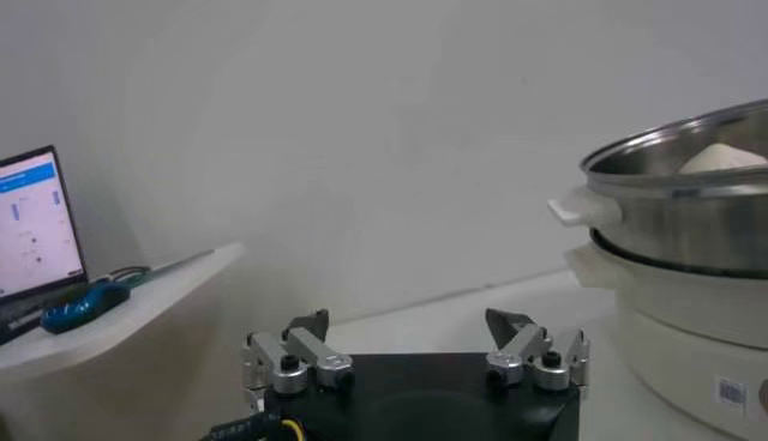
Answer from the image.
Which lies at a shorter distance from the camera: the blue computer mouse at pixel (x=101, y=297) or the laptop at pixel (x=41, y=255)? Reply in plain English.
Closer: the blue computer mouse
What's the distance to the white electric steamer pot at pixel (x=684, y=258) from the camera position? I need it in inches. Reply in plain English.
I'd say 10.9 in.
